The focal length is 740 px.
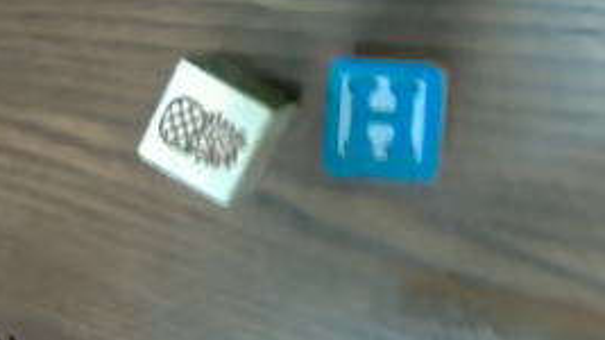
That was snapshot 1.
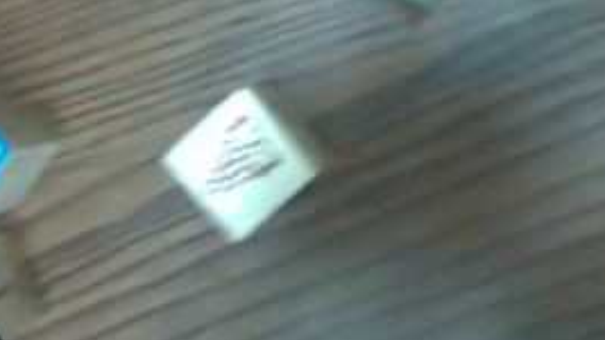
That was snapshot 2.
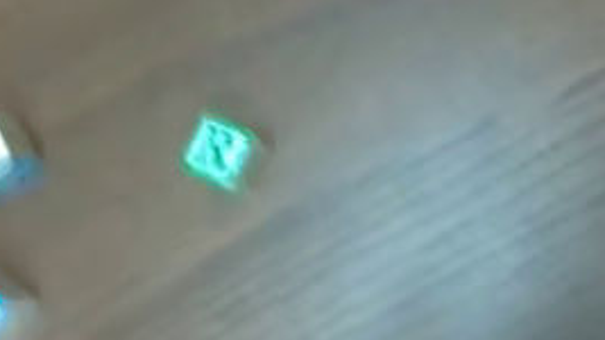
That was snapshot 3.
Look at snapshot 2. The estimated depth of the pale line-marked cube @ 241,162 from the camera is 19.4 cm.
